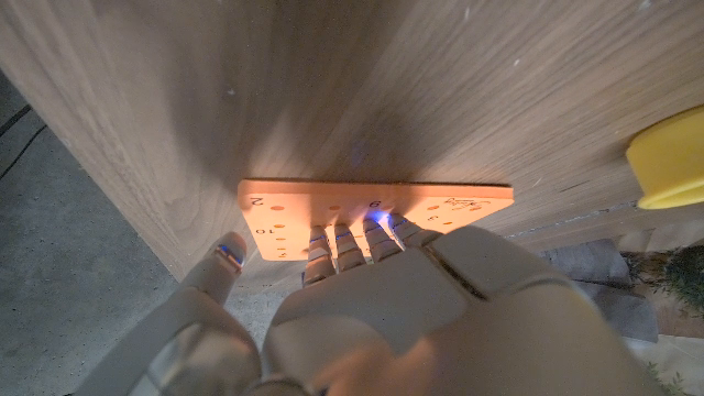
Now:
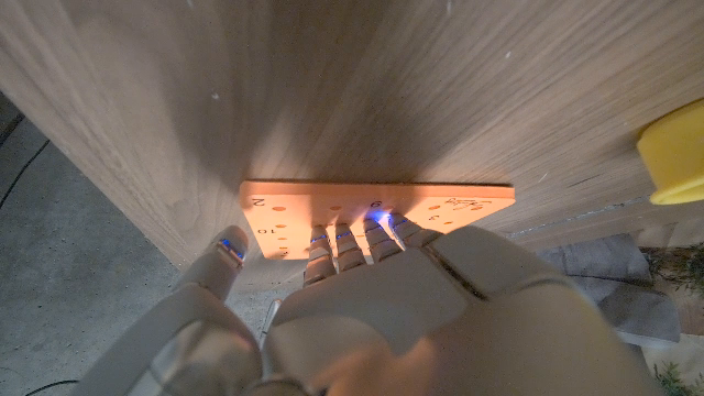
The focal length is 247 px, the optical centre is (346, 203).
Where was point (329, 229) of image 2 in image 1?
[328, 229]
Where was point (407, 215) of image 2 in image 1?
[406, 215]
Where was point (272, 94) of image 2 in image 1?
[287, 91]
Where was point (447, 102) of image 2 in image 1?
[455, 106]
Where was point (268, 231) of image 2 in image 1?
[267, 231]
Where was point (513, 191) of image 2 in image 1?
[511, 192]
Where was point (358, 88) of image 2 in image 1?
[372, 89]
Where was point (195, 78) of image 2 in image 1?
[212, 73]
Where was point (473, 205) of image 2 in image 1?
[472, 205]
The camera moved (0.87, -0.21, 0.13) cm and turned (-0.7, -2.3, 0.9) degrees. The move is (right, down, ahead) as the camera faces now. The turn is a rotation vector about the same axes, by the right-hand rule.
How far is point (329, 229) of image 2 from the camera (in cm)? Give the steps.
In image 1: (328, 229)
Lens distortion: small
Corrected for the turn = (328, 229) rotated by (0.7, 2.3, -0.9) degrees = (338, 226)
Disparity in x = 338 - 329 = 9 px, too small to triangulate
Depth by eye: about 18.7 cm
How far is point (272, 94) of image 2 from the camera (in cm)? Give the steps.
In image 1: (287, 91)
Lens distortion: small, but non-square pixels can throw off triangulation
Depth by eye: about 9.3 cm
